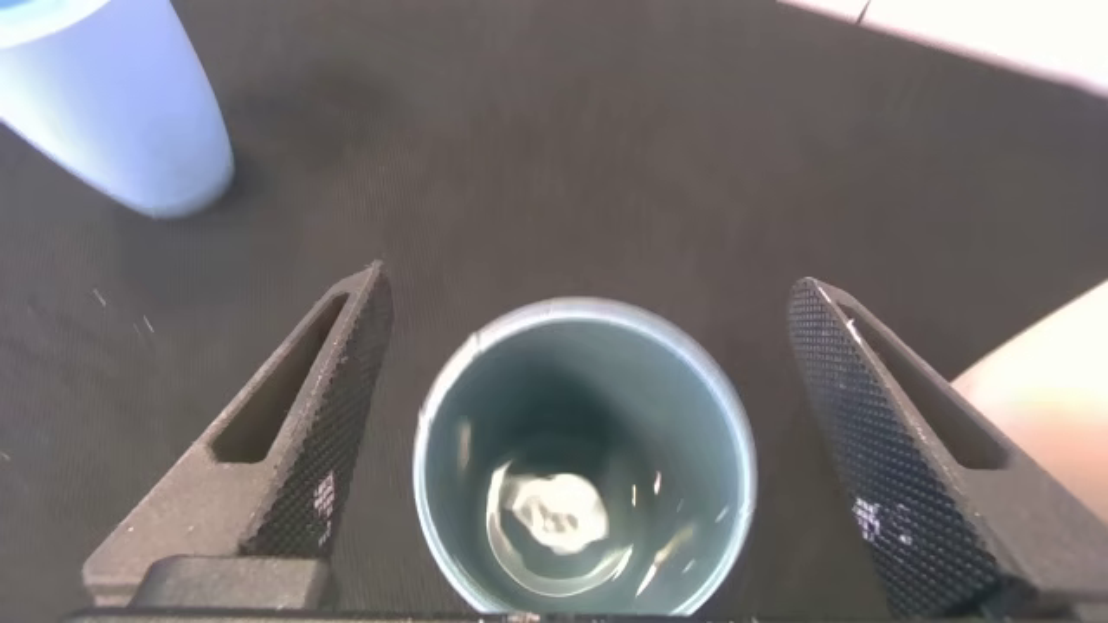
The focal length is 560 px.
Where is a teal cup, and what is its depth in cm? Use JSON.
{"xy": [586, 457], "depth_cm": 21.2}
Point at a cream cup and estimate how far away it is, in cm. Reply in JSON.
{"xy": [1050, 374], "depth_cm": 15.1}
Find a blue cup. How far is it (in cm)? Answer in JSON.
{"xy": [113, 96], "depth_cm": 19.7}
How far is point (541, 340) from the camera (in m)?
0.141
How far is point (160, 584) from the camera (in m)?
0.064
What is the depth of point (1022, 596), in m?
0.067
